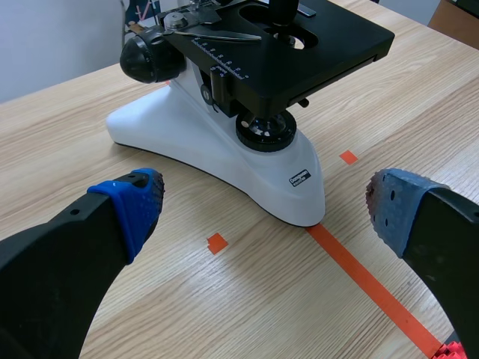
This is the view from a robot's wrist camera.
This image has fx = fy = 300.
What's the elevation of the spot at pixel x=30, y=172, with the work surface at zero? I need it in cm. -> 0.0cm.
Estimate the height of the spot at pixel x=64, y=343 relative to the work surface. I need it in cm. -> 21.6cm.
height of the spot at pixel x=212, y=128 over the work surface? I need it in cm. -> 7.4cm.
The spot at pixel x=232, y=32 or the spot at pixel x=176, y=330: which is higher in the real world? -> The spot at pixel x=232, y=32.
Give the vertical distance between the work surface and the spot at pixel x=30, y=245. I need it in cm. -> 24.1cm.
